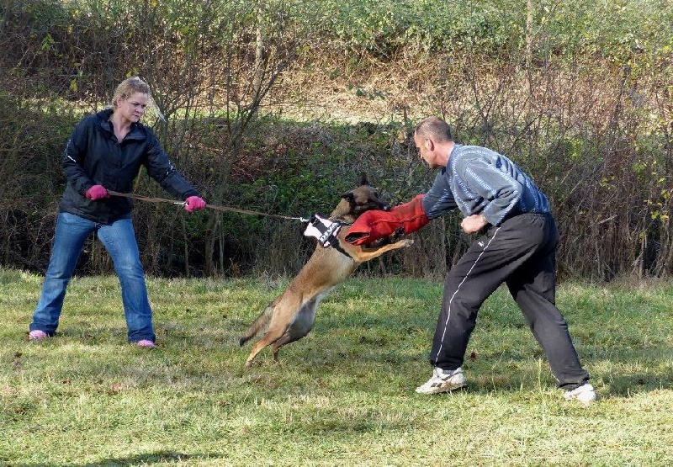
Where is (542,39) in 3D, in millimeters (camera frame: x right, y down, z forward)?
(2861, -2691, 24047)

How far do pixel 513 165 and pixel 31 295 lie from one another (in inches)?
351

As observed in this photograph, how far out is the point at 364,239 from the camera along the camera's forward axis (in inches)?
492

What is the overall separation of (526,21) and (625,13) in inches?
102

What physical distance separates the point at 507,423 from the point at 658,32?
1432 centimetres

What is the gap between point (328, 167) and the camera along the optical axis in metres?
26.9

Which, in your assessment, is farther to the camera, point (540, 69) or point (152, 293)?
point (540, 69)

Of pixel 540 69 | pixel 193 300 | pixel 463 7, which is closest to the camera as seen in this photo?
pixel 193 300

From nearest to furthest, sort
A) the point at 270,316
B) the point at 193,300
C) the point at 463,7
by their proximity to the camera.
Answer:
the point at 270,316 → the point at 193,300 → the point at 463,7

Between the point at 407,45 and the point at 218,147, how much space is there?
9689mm

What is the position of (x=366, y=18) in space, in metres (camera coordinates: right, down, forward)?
(0.59, -4.22, 33.87)

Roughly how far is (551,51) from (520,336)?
936cm

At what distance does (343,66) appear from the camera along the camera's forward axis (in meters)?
33.0

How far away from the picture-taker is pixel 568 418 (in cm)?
1064

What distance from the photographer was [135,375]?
12617 mm

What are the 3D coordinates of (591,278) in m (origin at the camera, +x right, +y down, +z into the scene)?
(3.41, 0.61, 23.06)

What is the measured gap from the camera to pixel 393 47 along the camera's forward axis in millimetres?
34500

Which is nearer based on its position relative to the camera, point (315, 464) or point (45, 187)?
point (315, 464)

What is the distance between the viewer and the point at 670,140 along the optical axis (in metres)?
22.7

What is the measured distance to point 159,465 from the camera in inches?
353

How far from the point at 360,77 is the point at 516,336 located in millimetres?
18016

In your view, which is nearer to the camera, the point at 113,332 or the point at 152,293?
the point at 113,332

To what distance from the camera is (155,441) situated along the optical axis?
32.5 feet
